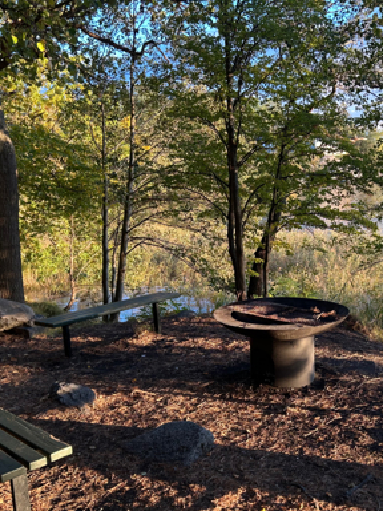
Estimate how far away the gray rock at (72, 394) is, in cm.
418.8
